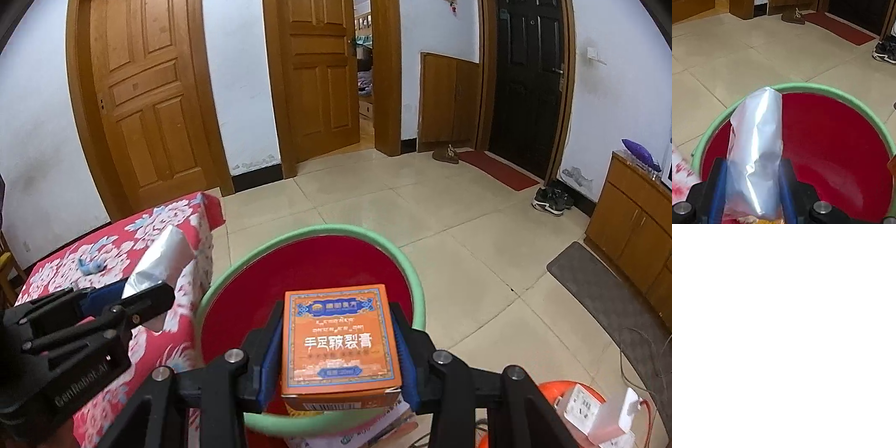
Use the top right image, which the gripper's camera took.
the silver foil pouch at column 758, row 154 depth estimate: 0.106 m
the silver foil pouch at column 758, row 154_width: 0.027 m
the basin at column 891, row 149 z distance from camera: 0.238 m
